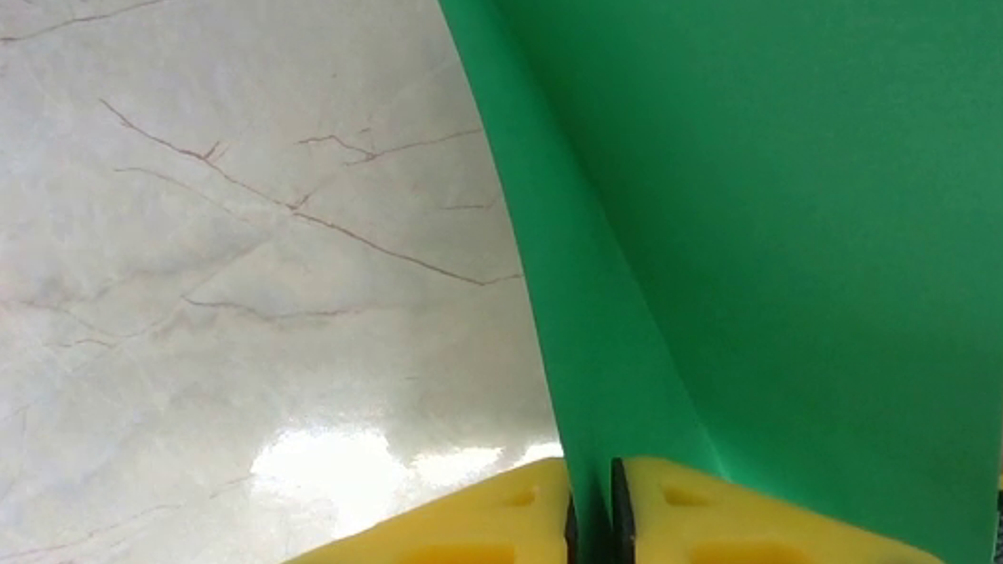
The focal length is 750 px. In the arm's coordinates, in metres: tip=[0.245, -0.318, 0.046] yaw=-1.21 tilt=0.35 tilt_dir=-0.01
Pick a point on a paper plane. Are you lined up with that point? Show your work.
Paper plane: pixel (796, 132)
Going straight down, the gripper lands at: (574, 405)
Gap right in the image ≈ 0.035 m
Gap up in the image ≈ 0.045 m
Image right, in the arm's axes = (cos(yaw), sin(yaw)) = (cos(-1.21), sin(-1.21)) = (0.353, -0.936)
Image up, in the arm's axes = (-sin(yaw), cos(yaw)) = (0.936, 0.353)
Move = gap right × image right + gap up × image up = 0.035 × (0.353, -0.936) + 0.045 × (0.936, 0.353) = (0.054, -0.017) m
Target = tip + move = (0.245, -0.318) + (0.054, -0.017) = (0.299, -0.335) m
Distance to move = √(0.054² + (-0.017)²) = 0.057 m
Lined up (within 0.02 m)? 0.057 ≥ 0.02, so no
